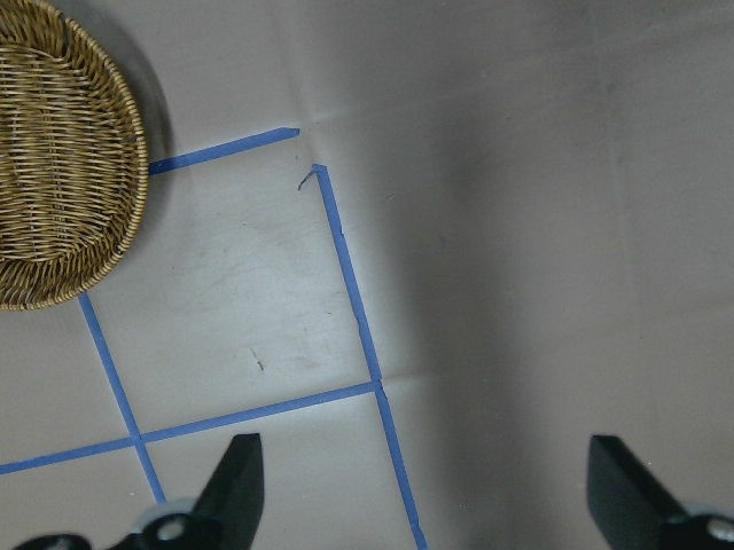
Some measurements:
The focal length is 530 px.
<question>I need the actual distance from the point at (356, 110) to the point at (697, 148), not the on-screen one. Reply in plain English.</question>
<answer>I'd say 11.1 in.</answer>
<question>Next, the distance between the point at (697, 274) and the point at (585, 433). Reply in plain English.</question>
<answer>Looks like 6.8 in.</answer>
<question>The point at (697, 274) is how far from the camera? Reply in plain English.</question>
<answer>That's 18.1 in.</answer>
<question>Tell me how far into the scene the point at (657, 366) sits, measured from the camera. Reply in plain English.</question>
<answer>Around 18.8 in.</answer>
